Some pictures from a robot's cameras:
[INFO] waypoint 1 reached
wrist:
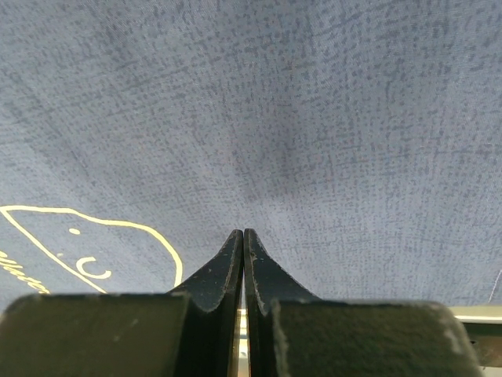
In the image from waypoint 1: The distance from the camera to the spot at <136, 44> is 11.0 cm.
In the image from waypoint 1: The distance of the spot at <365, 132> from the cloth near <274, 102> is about 3.9 cm.
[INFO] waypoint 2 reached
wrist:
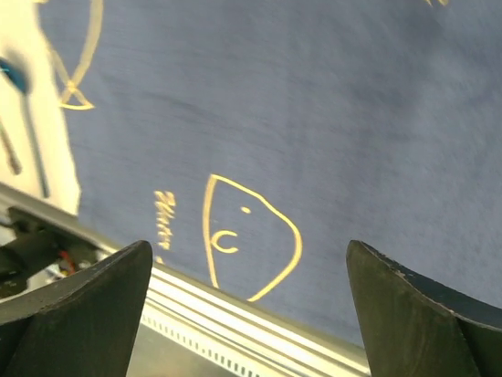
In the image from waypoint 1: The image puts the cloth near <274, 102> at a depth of 11.9 cm.
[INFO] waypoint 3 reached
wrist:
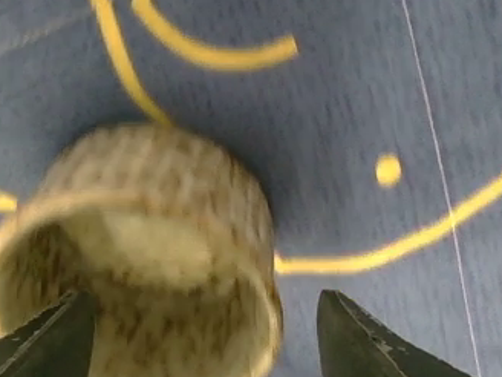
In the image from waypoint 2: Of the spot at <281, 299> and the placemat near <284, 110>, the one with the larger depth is the spot at <281, 299>.
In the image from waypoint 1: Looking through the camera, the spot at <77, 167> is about 16.0 cm away.
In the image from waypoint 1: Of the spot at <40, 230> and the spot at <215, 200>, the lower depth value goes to the spot at <215, 200>.
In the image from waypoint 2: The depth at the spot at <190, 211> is 40.6 cm.
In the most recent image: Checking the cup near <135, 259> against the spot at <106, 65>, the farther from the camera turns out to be the cup near <135, 259>.
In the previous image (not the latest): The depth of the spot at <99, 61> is 37.7 cm.
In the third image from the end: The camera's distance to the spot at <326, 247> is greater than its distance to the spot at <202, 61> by 7.4 cm.
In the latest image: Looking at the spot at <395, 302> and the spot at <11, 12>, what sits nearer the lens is the spot at <11, 12>.
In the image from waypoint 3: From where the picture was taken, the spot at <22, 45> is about 14.1 cm away.
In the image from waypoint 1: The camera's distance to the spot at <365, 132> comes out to 12.4 cm.
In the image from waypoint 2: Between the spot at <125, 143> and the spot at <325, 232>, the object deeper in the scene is the spot at <125, 143>.
